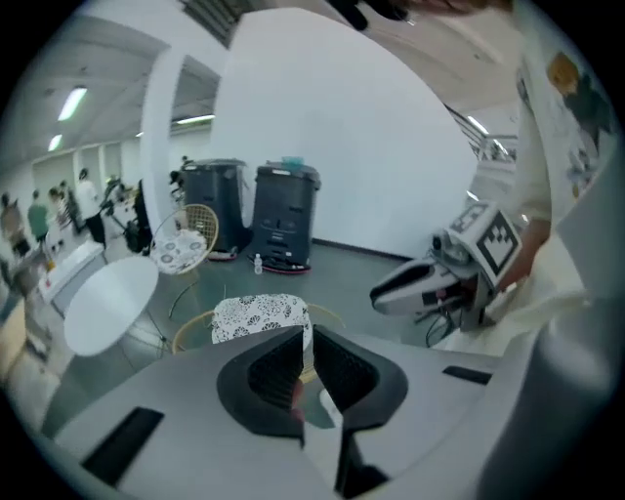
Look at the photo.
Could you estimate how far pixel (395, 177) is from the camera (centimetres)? 155.3 centimetres
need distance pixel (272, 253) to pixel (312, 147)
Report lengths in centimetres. 132.0 centimetres
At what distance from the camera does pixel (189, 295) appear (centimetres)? 110.8 centimetres
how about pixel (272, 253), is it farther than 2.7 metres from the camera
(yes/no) No
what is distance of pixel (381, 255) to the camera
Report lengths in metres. 2.057 metres
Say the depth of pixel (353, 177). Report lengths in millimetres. 1644 millimetres
